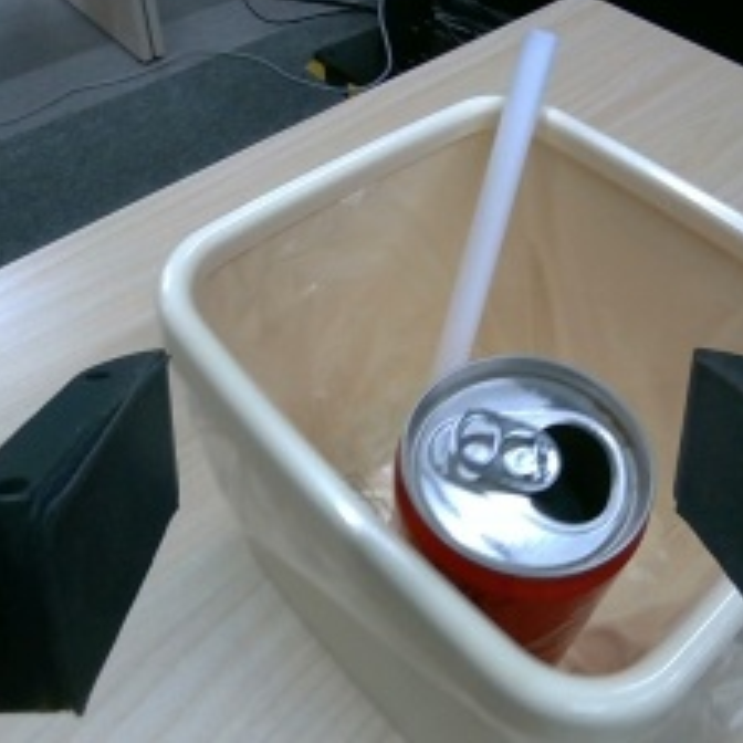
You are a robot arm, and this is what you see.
<question>Could you tell me the width of the can? Use m. Round it. Tell me briefly.</question>
<answer>Looks like 0.05 m.</answer>
<question>Camera-to-can range? Use m. Round it. Tell me briefly.</question>
<answer>About 0.15 m.</answer>
